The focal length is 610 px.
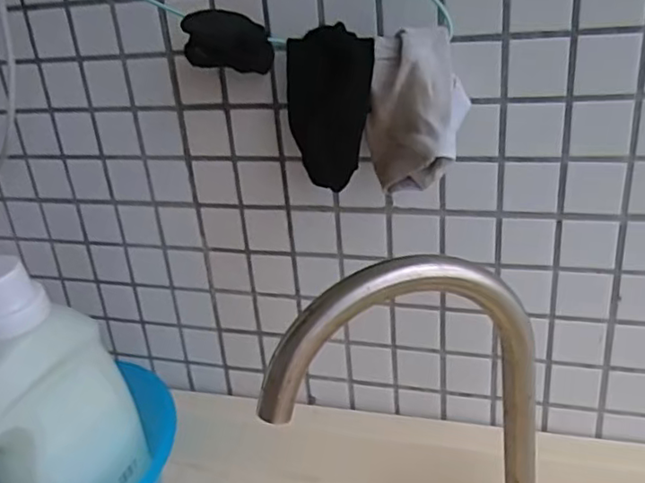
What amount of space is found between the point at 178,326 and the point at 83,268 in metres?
0.13

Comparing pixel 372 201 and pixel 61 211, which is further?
pixel 61 211

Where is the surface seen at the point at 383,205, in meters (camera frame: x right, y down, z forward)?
(0.057, -0.033, 0.568)

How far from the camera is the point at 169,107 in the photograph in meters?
0.59

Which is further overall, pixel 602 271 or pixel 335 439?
pixel 335 439

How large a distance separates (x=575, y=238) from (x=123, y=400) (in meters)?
0.44

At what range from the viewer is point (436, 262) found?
377mm

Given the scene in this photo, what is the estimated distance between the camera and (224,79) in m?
0.56

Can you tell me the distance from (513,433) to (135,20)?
1.575ft

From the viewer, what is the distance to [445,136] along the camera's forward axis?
0.45 meters

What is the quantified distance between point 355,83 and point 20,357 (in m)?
0.34

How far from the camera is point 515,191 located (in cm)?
52.9

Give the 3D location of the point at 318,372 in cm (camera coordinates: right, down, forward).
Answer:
(-0.5, 14.4, 66.9)

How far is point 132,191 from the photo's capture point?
25.45 inches

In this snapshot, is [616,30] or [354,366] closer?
[616,30]

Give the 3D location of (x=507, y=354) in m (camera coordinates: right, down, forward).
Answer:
(0.128, 0.079, 0.423)

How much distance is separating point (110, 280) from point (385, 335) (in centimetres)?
32.3

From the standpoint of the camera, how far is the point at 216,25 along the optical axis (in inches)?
19.04

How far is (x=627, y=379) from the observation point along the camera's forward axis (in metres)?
0.57

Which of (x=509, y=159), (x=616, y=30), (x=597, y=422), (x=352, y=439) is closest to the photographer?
(x=616, y=30)

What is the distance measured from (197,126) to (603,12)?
36.1cm

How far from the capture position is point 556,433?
611mm

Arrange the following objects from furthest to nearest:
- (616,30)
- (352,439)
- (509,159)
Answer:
1. (352,439)
2. (509,159)
3. (616,30)
